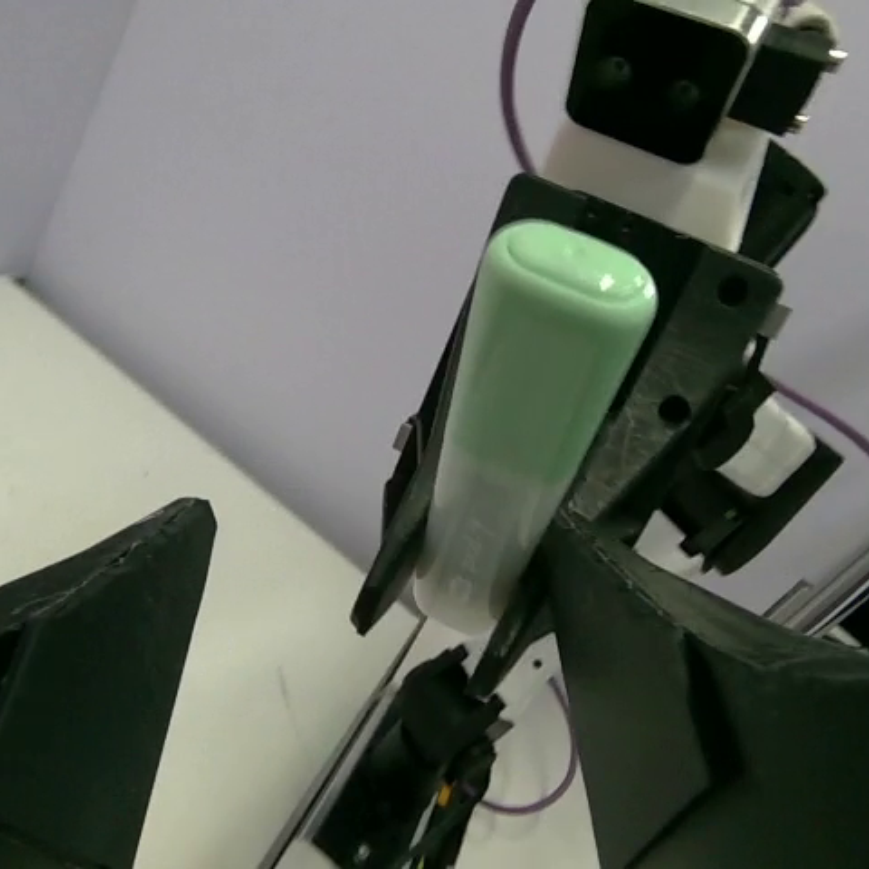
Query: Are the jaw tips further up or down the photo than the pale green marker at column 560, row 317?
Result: down
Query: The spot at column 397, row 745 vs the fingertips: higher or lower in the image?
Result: lower
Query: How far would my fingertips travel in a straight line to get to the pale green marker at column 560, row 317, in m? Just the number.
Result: 0.074
